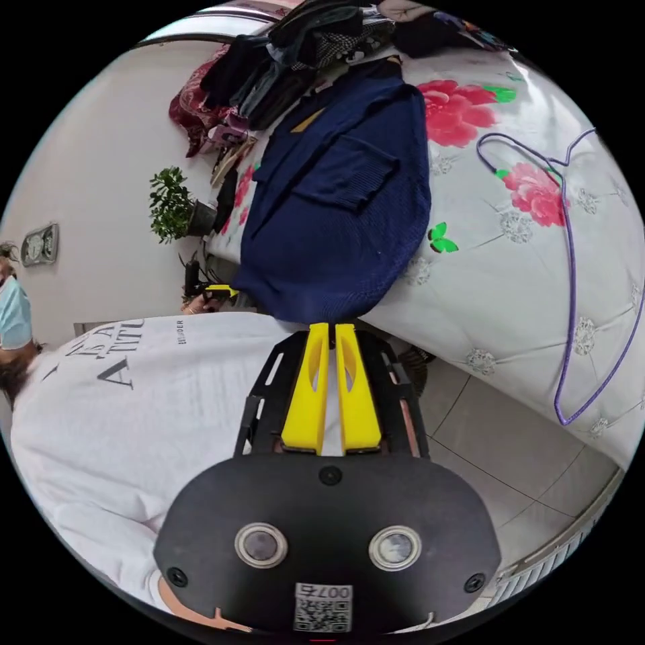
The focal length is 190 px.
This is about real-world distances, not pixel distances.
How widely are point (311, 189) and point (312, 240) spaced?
0.380ft

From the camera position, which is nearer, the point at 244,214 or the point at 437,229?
the point at 437,229

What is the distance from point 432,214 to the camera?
0.568 feet

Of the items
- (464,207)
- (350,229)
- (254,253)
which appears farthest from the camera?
(254,253)

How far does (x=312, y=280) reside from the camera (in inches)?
12.74

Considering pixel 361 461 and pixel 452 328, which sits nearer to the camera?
pixel 361 461

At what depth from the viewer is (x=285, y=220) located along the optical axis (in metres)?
0.38

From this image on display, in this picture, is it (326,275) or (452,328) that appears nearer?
(452,328)

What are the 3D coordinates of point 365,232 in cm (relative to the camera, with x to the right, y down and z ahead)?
(6.2, -13.2, 23.7)

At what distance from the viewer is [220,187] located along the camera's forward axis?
37.22 inches

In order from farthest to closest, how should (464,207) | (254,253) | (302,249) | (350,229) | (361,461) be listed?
(254,253) > (302,249) > (350,229) > (464,207) > (361,461)

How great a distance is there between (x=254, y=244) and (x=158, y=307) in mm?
1383

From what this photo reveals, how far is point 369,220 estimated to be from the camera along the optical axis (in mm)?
231

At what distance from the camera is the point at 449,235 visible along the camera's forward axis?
0.530ft

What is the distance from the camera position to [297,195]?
35.0cm

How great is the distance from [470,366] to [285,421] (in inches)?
8.40

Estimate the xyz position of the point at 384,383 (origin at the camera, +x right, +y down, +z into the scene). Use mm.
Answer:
(28, 24, 78)

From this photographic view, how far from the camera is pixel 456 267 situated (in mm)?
160

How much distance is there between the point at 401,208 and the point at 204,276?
1.44 meters

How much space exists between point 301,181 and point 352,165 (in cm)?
14.6

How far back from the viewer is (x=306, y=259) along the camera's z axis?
335mm

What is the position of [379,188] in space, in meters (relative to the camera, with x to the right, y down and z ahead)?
(0.083, -0.197, 0.216)

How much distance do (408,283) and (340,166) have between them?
253 millimetres
